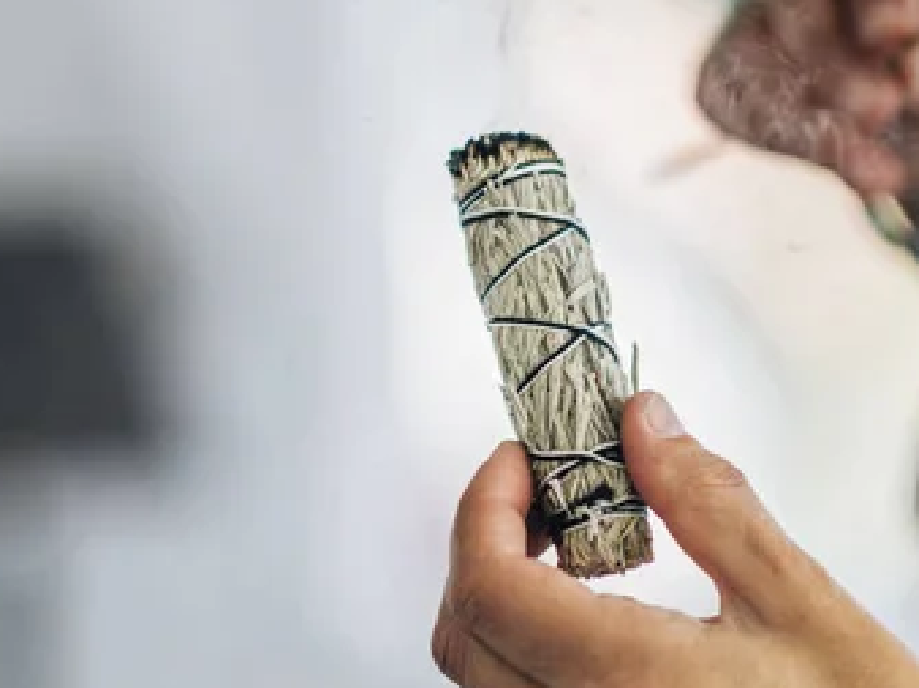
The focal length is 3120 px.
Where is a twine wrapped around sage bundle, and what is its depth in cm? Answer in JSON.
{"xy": [553, 346], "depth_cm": 70.7}
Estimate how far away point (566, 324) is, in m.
0.708
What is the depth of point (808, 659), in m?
0.666
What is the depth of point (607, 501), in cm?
70.0
